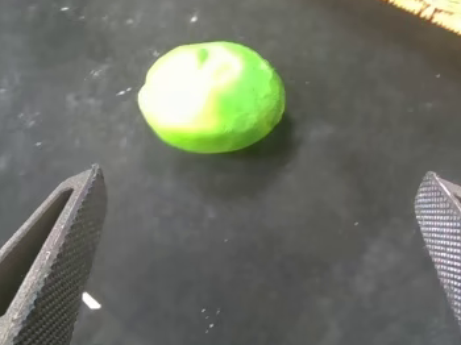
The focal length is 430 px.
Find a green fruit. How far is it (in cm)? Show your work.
Pixel: (212, 91)
Edge pixels: (138, 97), (283, 97)
Size in pixels = 283 − 138 = 145 px
Real size ≈ 8.5 cm
Distance from the camera = focal length × real size / size in pixels = 430 × 8.5 / 145 = 25.2 cm
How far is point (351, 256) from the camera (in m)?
0.246
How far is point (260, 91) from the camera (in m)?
0.236
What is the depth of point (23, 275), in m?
0.091
